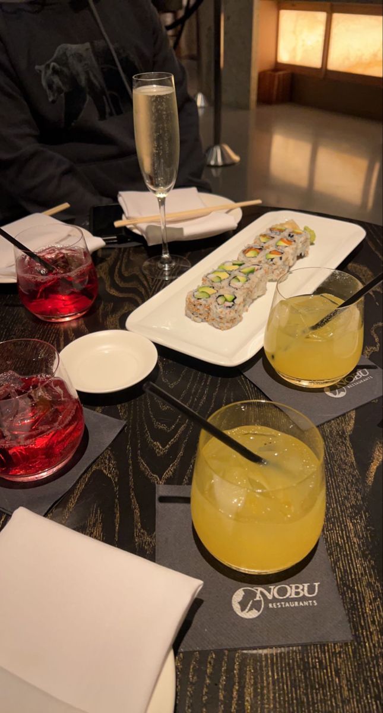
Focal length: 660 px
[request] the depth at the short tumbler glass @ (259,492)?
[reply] About 16.2 inches.
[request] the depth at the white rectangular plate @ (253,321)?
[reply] About 27.0 inches.
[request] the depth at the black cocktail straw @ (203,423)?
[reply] About 16.7 inches.
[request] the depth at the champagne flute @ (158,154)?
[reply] About 29.5 inches.
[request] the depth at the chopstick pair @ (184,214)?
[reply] About 34.1 inches.
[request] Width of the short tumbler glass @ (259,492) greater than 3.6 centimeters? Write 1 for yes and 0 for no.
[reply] 1
